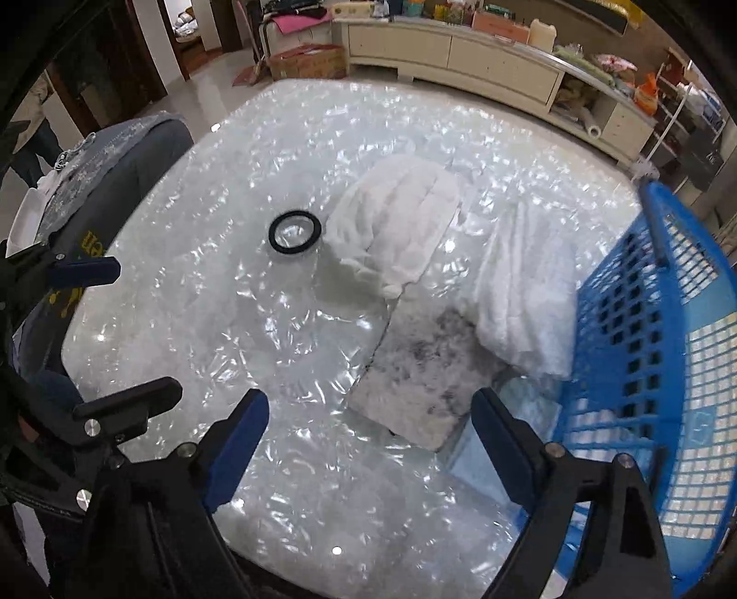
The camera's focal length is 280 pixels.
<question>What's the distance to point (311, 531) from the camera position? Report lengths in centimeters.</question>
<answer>About 15.3cm</answer>
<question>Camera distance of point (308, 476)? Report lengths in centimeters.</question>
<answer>About 16.9cm</answer>
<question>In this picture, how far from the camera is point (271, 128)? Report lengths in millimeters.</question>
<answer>About 310mm</answer>
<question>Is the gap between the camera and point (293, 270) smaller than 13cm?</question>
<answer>No</answer>
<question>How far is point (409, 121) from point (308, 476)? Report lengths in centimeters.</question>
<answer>About 40.2cm</answer>
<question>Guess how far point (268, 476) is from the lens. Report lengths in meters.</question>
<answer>About 0.169m</answer>
